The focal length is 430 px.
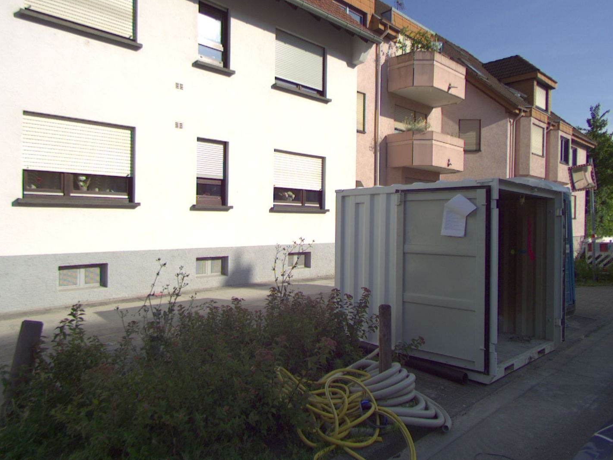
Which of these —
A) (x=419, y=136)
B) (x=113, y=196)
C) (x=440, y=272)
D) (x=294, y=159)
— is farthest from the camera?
(x=419, y=136)

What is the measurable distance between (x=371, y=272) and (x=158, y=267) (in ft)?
14.2

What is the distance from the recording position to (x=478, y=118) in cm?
1960

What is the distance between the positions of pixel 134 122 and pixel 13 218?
251cm

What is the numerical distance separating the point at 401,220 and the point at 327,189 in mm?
6525

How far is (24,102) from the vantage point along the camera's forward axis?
609cm

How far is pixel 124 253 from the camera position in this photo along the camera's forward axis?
23.8 ft

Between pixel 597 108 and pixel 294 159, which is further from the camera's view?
pixel 597 108

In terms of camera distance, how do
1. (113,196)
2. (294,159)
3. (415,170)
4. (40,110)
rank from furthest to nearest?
(415,170)
(294,159)
(113,196)
(40,110)

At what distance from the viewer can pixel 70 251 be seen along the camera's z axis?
6.64m

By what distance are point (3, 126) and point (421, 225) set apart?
598 centimetres

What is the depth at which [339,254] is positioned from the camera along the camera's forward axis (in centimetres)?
555

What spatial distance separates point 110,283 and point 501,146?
58.3ft

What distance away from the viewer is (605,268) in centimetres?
1401

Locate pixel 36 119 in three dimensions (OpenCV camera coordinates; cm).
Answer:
(-419, -165, 628)

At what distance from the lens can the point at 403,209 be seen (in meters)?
4.73

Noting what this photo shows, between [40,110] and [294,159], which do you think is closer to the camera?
[40,110]

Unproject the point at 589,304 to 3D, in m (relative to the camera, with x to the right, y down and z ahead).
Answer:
(5.36, 1.36, 8.80)

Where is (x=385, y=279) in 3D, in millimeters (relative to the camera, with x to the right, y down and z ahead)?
(905, 540, 5062)

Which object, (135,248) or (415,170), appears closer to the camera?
(135,248)

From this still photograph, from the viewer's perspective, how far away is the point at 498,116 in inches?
770

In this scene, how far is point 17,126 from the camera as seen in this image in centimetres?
603

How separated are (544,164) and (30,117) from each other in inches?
845
